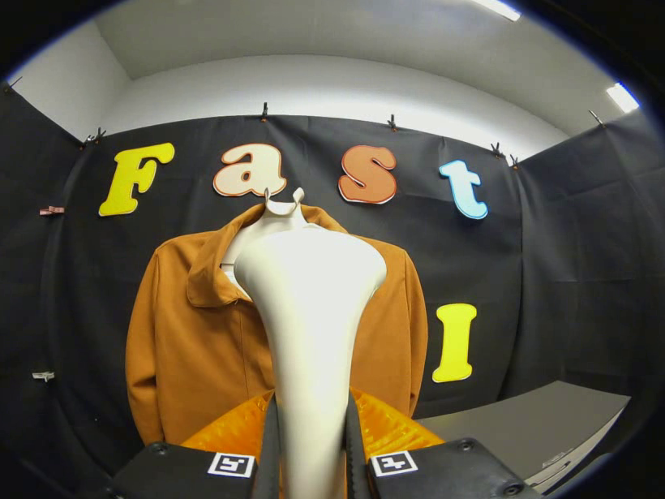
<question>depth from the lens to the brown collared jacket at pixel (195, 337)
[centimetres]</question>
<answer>From the lens, the brown collared jacket at pixel (195, 337) is about 27.8 centimetres away.</answer>
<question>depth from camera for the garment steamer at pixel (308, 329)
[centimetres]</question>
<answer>From the lens, the garment steamer at pixel (308, 329) is about 11.1 centimetres away.</answer>
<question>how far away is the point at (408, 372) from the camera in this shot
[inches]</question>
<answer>The distance between the lens and the point at (408, 372) is 12.2 inches.</answer>
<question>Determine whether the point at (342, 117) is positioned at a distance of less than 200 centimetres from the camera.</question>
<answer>Yes.</answer>
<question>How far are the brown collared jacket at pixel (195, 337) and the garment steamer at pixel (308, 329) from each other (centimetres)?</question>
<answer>The vector from the brown collared jacket at pixel (195, 337) to the garment steamer at pixel (308, 329) has a length of 24.4 centimetres.</answer>
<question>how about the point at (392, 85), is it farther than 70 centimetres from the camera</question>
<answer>Yes.</answer>
